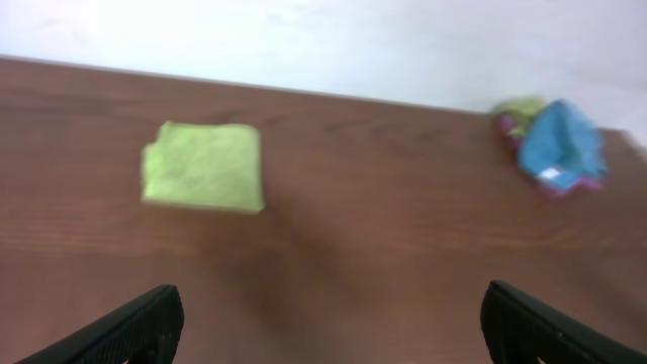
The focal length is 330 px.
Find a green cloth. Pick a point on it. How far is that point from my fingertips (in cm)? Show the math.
Where the fingertips would meet: pixel (322, 299), depth ≈ 9.5 cm
Green cloth: pixel (200, 172), depth ≈ 44.1 cm
Ahead = object depth - fingertip depth = 44.1 - 9.5 = 34.6 cm
Right of the fingertips ≈ -16.7 cm
Down from the fingertips ≈ -4.8 cm
Distance = √(ahead² + right² + down²) = √(34.6² + (-16.7)² + (-4.8)²) = 38.7 cm
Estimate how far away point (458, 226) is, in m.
0.558
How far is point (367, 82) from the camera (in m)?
0.711
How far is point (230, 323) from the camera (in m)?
0.383
